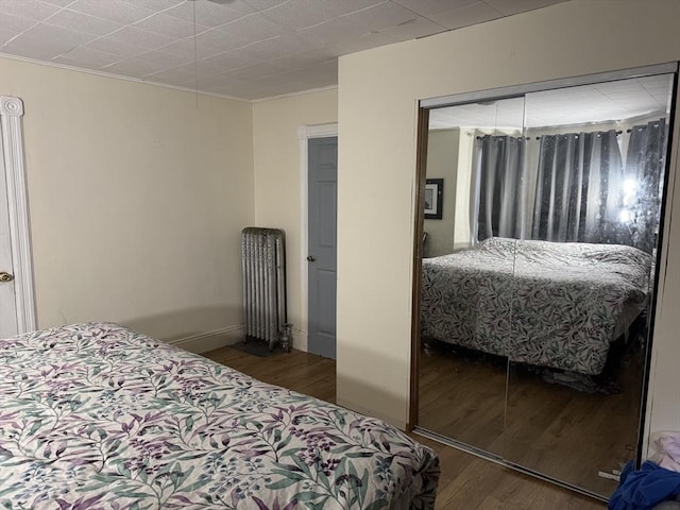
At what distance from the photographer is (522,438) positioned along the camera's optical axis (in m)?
2.59

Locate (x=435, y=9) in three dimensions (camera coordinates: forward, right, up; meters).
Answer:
(2.24, 0.45, 1.16)

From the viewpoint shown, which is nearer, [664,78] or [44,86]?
[664,78]

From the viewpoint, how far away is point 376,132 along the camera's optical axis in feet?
9.52

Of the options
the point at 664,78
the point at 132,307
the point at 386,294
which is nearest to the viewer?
the point at 664,78

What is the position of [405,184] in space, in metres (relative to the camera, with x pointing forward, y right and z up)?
(2.80, 0.39, 0.42)

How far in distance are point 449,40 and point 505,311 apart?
1506 millimetres

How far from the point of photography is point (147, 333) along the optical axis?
3.97m

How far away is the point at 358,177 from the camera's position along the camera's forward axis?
302 cm

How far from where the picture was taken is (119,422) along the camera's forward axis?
5.18 ft

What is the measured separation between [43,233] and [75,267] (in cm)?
33

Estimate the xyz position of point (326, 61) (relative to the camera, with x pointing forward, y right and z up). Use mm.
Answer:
(3141, -88, 1288)

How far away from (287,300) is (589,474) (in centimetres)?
295

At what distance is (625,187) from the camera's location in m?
2.12

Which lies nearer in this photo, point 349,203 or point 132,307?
point 349,203

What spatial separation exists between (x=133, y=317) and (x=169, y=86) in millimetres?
1920

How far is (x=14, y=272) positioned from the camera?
127 inches

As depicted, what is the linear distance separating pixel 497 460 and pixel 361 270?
135cm

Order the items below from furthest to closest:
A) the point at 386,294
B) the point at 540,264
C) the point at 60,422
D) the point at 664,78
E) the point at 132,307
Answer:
the point at 132,307
the point at 386,294
the point at 540,264
the point at 664,78
the point at 60,422

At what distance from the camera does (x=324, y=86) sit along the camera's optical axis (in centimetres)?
397

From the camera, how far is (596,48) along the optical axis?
2121 mm

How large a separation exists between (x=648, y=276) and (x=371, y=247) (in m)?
1.49
